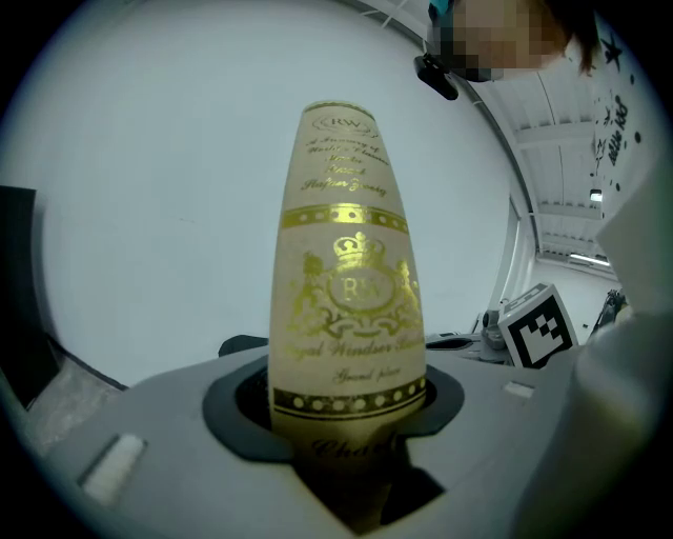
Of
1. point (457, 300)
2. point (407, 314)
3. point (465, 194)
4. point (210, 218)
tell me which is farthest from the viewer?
point (457, 300)

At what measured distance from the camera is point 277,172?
46.4cm

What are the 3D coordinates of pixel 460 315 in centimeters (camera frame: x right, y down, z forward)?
(97.0, 39.2, 102.2)

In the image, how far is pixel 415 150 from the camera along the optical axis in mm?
626

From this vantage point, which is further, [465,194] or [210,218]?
[465,194]

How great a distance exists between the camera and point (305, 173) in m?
0.07

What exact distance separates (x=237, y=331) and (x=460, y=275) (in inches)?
50.53

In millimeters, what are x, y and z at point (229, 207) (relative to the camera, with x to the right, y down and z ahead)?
(-337, -182, 433)

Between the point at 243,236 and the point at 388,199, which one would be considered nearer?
the point at 388,199

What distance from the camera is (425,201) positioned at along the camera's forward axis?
69.5 cm

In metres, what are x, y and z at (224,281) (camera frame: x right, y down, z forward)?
(-0.370, 0.055, 0.462)

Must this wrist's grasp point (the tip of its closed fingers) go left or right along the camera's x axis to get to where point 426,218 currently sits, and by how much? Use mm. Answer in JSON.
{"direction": "right", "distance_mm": 445}

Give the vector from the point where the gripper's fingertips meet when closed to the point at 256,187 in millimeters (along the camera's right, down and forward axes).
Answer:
(-265, -303, 341)

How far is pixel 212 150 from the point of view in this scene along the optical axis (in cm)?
37.1

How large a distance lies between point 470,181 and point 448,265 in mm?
633

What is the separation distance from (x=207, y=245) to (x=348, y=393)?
1.881 ft

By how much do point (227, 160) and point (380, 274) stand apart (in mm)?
605

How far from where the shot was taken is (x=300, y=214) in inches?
2.63

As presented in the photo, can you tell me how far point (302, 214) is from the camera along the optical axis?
0.07 meters

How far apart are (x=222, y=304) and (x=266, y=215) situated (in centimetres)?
34.2

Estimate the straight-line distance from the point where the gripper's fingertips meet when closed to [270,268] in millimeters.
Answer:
466

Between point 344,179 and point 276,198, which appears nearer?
point 344,179

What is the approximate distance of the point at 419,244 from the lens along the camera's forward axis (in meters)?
0.72

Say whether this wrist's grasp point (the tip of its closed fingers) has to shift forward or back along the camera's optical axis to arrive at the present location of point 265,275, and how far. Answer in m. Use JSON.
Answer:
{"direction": "forward", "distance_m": 0.400}

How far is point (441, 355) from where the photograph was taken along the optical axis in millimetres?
78

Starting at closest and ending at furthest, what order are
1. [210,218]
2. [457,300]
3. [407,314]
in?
[407,314], [210,218], [457,300]

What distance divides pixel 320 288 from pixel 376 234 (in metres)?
0.03
